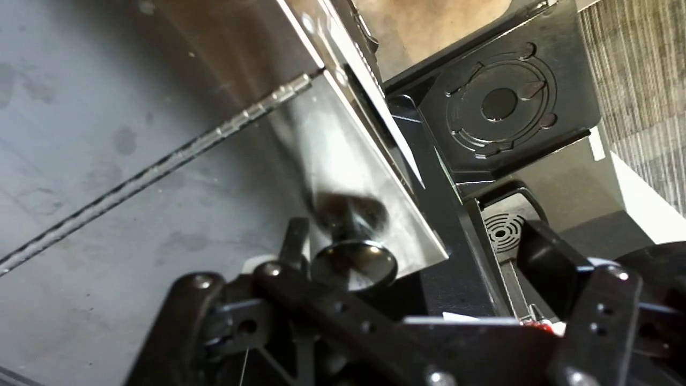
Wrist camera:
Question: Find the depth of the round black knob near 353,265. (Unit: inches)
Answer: 6.5 inches

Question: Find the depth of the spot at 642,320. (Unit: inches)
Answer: 4.4 inches

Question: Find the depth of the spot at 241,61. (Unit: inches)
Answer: 5.0 inches

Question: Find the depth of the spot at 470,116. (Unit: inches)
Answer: 23.5 inches

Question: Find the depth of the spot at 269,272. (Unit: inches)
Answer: 4.5 inches

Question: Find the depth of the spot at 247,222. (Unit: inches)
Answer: 6.6 inches

